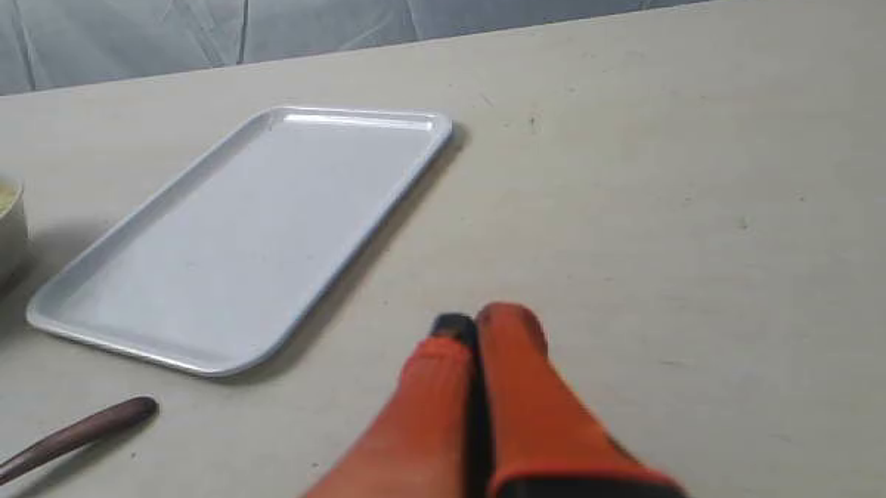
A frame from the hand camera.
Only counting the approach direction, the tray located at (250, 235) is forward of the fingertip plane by 34 centimetres.
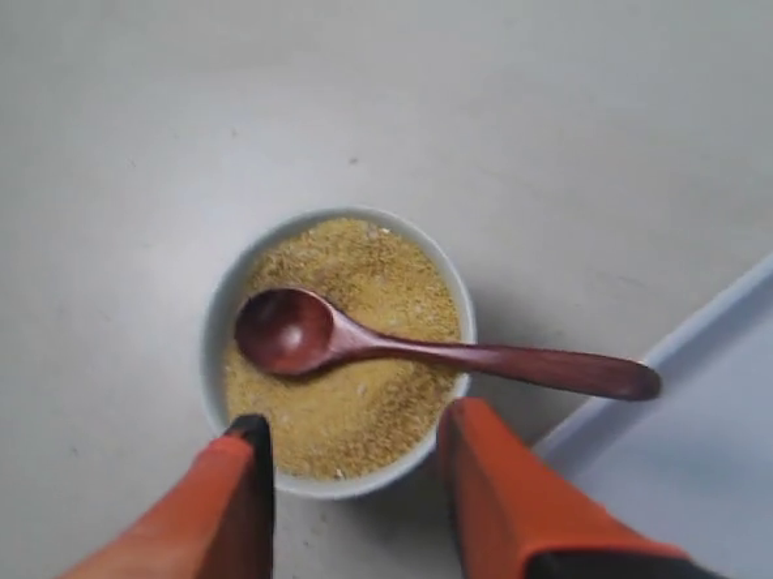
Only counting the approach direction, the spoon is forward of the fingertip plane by 12 centimetres.
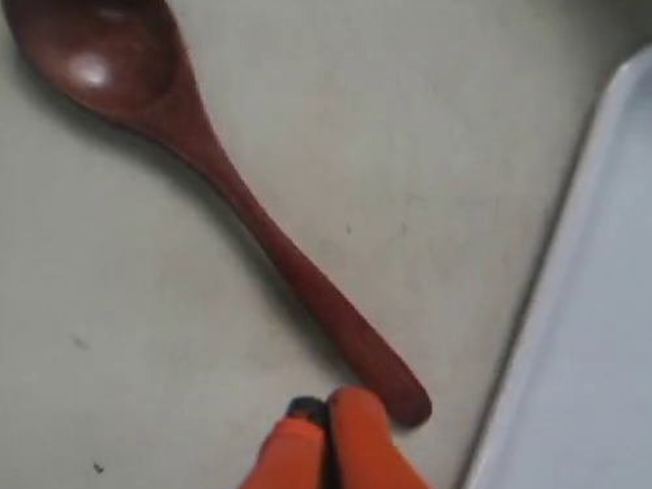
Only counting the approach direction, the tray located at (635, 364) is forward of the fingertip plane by 9 centimetres.
